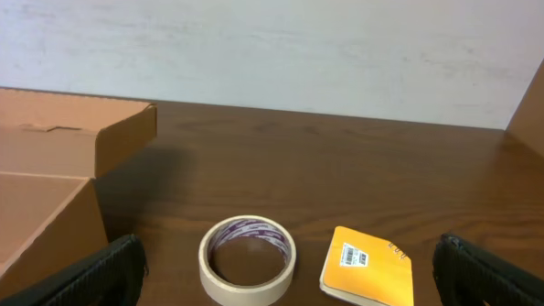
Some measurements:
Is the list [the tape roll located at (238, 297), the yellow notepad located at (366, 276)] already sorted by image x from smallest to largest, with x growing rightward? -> yes
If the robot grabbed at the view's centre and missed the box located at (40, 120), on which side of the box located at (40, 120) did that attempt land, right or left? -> right
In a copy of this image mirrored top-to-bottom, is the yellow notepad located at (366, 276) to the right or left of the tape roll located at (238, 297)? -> right
